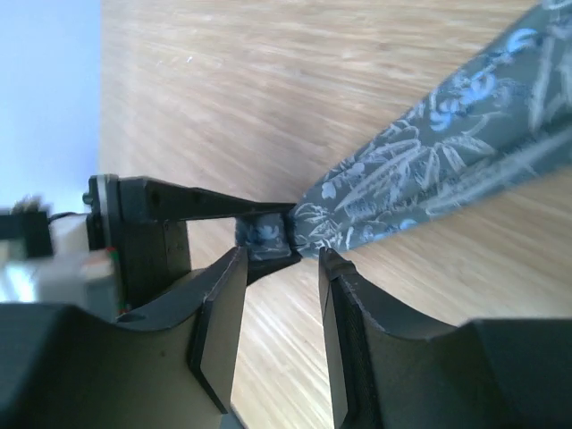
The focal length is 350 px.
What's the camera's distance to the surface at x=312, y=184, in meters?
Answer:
0.24 meters
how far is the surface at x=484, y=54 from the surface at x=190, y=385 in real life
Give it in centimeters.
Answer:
16 centimeters
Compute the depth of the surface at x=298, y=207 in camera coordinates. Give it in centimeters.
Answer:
23 centimeters
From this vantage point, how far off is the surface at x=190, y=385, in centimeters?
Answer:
7 centimeters
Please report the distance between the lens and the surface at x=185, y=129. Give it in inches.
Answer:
15 inches
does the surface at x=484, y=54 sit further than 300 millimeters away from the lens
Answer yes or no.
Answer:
no
